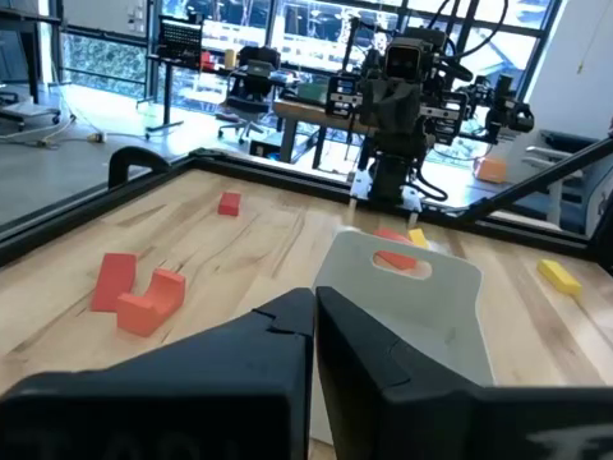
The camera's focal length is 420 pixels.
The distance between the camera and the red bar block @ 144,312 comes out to 0.336 metres.
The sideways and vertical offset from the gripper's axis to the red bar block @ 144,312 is 0.117 metres to the left and 0.120 metres down.
